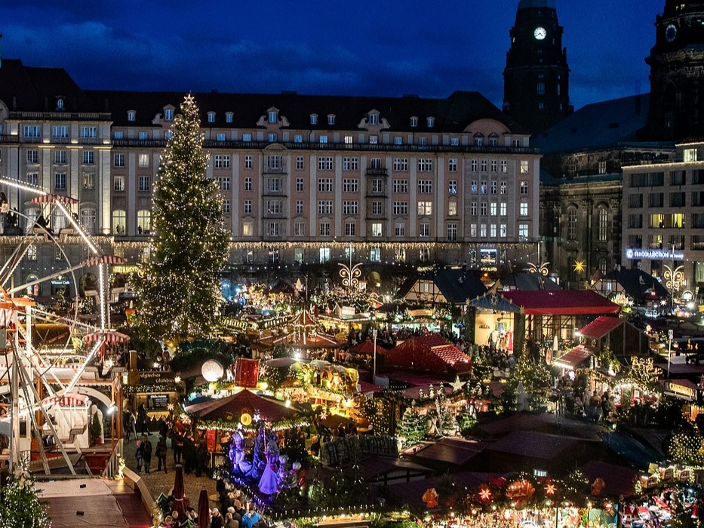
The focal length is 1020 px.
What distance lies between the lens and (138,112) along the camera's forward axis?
75.1 metres

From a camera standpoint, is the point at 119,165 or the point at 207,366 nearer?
the point at 207,366

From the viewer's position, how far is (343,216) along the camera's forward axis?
80107 mm

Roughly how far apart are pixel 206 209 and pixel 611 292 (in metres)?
25.1

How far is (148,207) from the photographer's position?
244ft

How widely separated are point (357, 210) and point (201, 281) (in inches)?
1760

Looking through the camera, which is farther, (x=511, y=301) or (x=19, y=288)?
(x=511, y=301)

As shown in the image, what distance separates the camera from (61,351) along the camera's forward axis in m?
24.6

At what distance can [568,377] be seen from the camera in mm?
30552

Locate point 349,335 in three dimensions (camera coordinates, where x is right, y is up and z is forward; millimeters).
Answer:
(-114, -2675, 38478)

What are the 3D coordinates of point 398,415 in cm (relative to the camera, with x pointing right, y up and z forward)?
(103, -348, 2374)

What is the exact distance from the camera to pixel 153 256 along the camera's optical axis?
1429 inches

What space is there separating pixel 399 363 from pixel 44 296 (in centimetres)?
3940

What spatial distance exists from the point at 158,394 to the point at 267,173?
2118 inches

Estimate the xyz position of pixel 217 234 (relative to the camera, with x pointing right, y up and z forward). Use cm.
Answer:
(-493, 110, 3711)

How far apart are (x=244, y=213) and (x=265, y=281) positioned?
1344 cm

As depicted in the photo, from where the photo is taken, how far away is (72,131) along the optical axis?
71.5 m

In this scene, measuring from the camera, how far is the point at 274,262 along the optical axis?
77297mm

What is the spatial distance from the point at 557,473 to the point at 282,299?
32.4m

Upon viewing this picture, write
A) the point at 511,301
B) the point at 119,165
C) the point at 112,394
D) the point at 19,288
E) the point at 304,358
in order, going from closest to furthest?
the point at 19,288 → the point at 112,394 → the point at 304,358 → the point at 511,301 → the point at 119,165

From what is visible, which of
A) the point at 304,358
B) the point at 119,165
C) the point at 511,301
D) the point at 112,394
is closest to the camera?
the point at 112,394

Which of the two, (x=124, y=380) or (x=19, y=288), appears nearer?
(x=19, y=288)

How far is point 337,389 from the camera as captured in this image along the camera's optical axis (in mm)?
24293
